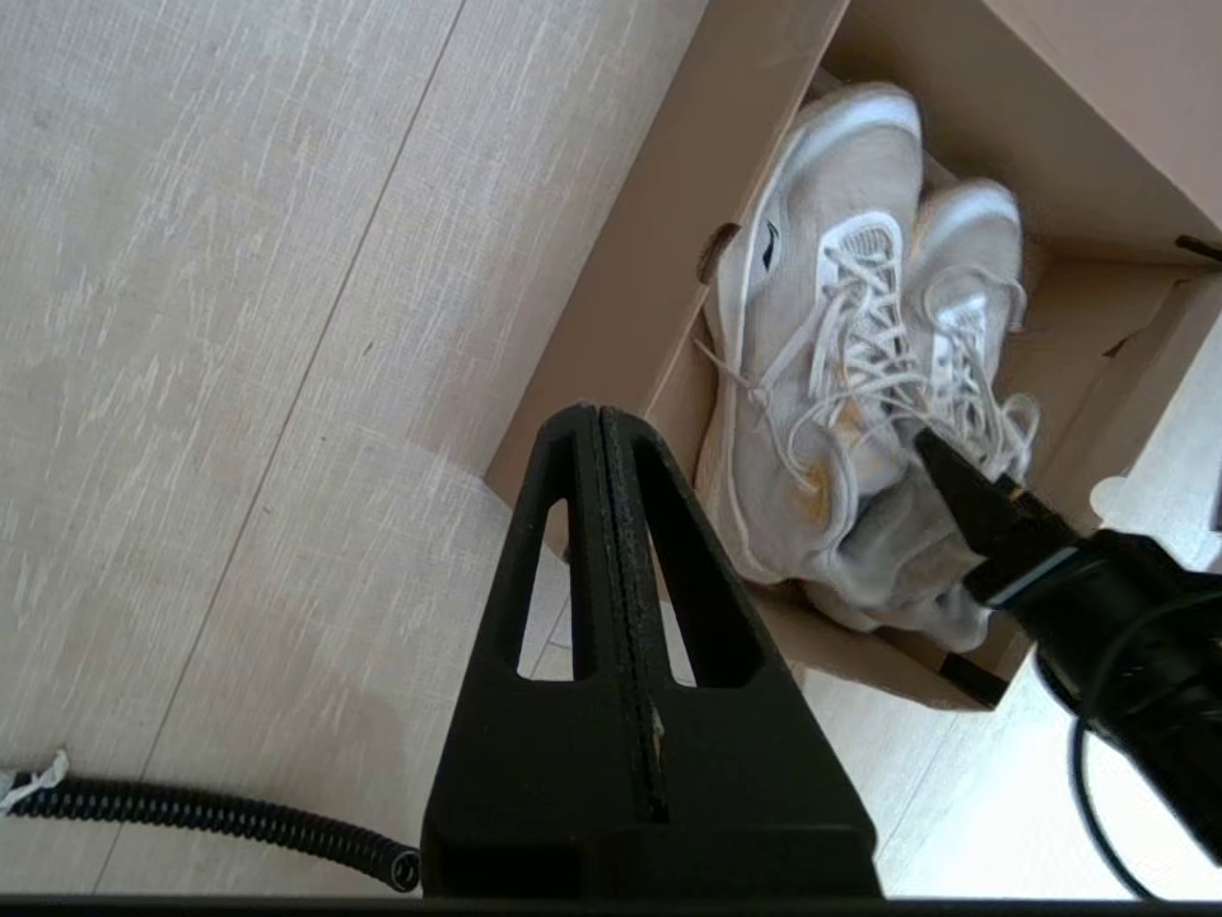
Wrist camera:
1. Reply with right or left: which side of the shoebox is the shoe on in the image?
Left.
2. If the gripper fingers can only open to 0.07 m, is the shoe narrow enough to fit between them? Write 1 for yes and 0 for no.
0
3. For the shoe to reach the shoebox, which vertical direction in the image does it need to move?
Up.
